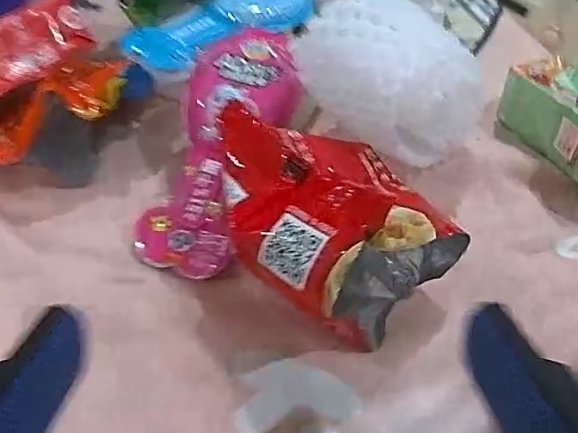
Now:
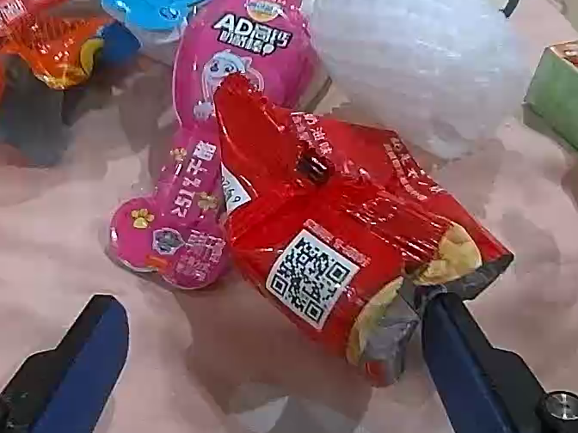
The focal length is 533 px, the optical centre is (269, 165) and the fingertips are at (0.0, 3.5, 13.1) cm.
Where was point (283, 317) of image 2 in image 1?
[277, 292]
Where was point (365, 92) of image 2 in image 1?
[343, 112]
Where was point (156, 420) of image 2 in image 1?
[171, 383]
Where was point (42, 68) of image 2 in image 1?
[74, 102]
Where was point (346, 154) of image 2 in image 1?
[326, 161]
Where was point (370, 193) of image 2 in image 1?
[338, 183]
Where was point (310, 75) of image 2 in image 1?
[296, 102]
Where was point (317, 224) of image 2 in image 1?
[296, 208]
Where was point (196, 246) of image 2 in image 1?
[206, 243]
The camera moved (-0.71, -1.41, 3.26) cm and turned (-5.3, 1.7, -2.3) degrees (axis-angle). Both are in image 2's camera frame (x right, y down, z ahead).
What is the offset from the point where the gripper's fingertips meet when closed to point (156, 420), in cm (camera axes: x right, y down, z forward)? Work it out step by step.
In image 1: (171, 383)
Lens distortion: too large to triangulate
Depth by eye ≈ 11.9 cm
Right of the camera ≈ -2.8 cm
Down from the camera ≈ 6.3 cm
Offset = (right, down, depth) - fingertips = (-2.8, 6.3, 11.9) - (0.0, 3.5, 13.1) = (-2.8, 2.8, -1.2) cm
Between the fingers? no
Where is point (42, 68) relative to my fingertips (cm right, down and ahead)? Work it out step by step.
In image 1: (74, 102)
Lens distortion: too large to triangulate
Depth by eye ≈ 15.1 cm
Right of the camera ≈ -7.0 cm
Down from the camera ≈ -3.0 cm
Offset = (right, down, depth) - fingertips = (-7.0, -3.0, 15.1) - (0.0, 3.5, 13.1) = (-7.0, -6.5, 2.0) cm
Between the fingers? no
